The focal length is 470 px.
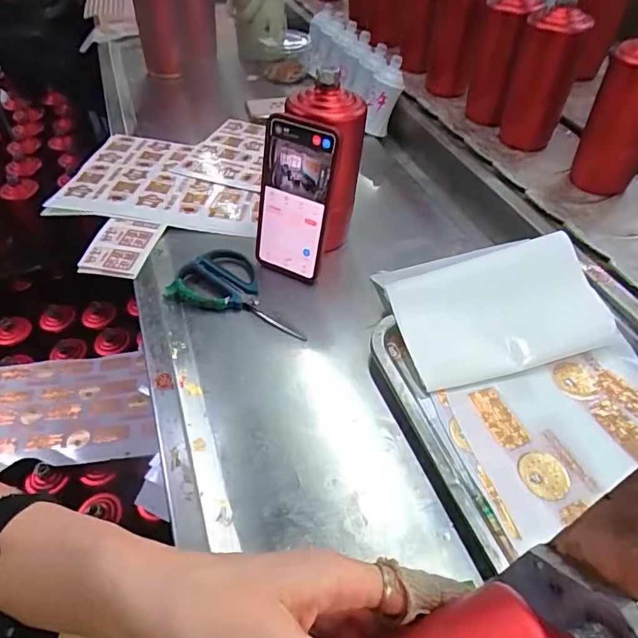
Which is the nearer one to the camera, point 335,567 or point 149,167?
point 335,567

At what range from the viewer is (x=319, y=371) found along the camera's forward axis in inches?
17.98

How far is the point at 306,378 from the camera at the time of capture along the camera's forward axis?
1.477 feet

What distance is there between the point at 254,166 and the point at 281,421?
17.46 inches

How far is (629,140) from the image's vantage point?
23.87 inches

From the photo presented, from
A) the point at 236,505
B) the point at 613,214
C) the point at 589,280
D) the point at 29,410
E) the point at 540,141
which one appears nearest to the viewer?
the point at 236,505

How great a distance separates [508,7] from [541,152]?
222 mm

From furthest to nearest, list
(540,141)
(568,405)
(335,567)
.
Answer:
(540,141) → (568,405) → (335,567)

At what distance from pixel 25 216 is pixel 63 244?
97 mm

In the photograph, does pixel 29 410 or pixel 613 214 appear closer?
pixel 613 214

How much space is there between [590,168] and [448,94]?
0.33 m

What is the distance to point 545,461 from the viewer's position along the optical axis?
0.40 m

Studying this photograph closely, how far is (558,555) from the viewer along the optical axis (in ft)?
0.83

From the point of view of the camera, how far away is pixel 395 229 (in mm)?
653

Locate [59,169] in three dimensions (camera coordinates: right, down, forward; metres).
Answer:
(-0.591, -0.341, 1.076)

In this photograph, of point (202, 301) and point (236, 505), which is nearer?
point (236, 505)

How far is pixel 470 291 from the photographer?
501mm

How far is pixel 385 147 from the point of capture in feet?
2.82

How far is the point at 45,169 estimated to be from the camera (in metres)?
1.08

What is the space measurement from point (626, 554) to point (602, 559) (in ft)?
0.06

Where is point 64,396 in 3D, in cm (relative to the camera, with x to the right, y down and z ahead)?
(-48.5, 14.7, 89.8)

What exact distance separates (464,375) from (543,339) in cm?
8.8

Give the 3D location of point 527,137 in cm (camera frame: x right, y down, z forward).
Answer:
(32.6, -28.3, 73.9)
